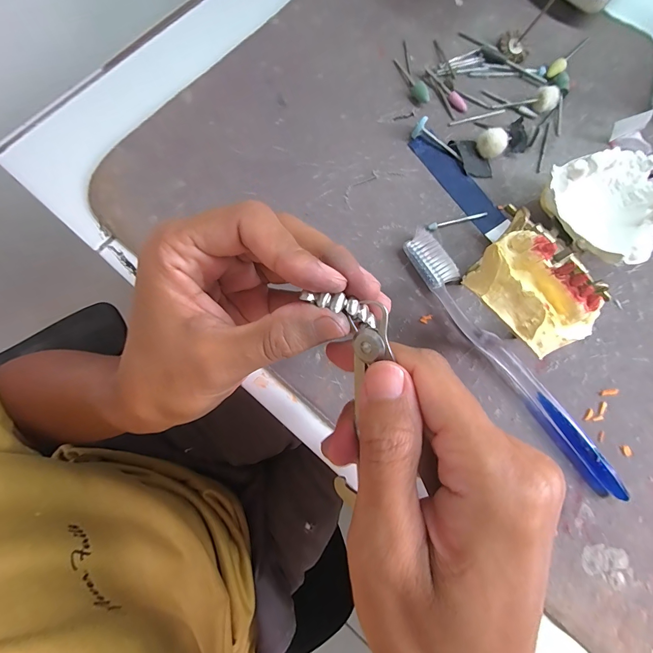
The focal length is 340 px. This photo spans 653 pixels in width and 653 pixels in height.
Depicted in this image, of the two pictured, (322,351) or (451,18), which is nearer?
(322,351)

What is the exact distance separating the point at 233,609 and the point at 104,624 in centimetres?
17.7

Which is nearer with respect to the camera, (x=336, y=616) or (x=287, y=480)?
(x=287, y=480)

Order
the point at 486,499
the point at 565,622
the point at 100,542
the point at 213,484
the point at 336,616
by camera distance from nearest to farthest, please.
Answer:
the point at 486,499 < the point at 565,622 < the point at 100,542 < the point at 213,484 < the point at 336,616

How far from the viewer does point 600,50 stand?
26.0cm

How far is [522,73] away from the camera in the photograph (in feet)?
0.84

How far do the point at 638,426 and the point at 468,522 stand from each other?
0.19 m

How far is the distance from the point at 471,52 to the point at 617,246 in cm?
18.3

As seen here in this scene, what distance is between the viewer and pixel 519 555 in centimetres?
9.0

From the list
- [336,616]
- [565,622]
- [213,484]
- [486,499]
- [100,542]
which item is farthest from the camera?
[336,616]

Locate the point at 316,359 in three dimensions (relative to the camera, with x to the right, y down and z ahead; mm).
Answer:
(-6, 20, 205)

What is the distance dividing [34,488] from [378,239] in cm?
29.2

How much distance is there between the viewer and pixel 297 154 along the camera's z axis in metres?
0.23

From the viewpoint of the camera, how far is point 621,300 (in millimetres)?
223

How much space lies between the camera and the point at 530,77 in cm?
25.5

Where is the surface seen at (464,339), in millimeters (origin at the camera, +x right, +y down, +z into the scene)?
(86, 8, 211)

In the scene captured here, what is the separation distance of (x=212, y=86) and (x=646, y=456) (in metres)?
0.37

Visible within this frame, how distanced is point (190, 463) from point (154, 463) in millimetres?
38

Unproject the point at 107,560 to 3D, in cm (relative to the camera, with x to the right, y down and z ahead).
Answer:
(-16.2, 17.3, 25.0)

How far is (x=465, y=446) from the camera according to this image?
101mm

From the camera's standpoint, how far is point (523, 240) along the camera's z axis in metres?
0.15

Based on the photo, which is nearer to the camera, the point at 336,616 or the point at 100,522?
the point at 100,522

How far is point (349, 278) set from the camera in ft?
0.40
